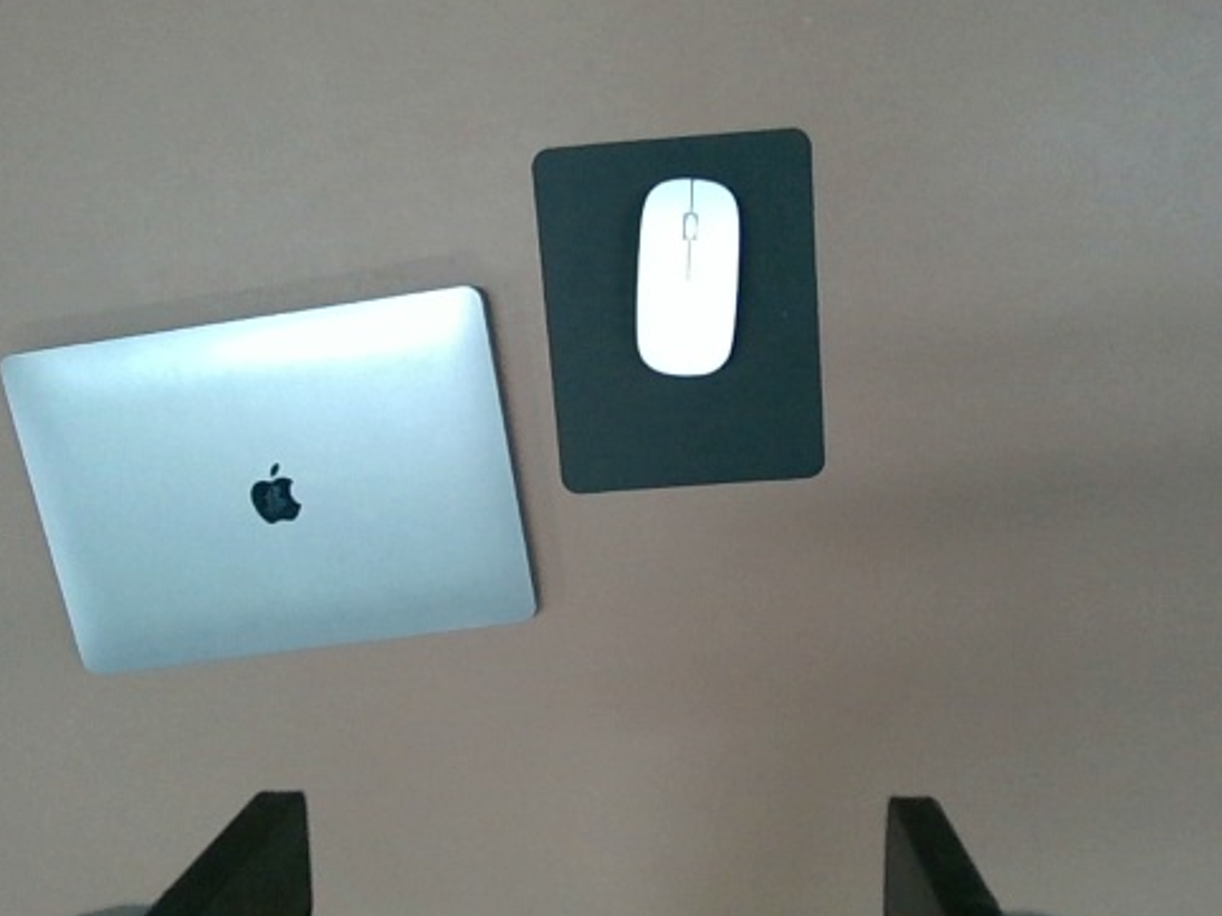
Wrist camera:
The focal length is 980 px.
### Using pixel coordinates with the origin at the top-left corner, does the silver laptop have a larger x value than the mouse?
no

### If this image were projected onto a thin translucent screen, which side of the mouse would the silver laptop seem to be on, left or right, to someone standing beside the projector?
left

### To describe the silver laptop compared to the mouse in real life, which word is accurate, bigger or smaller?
bigger

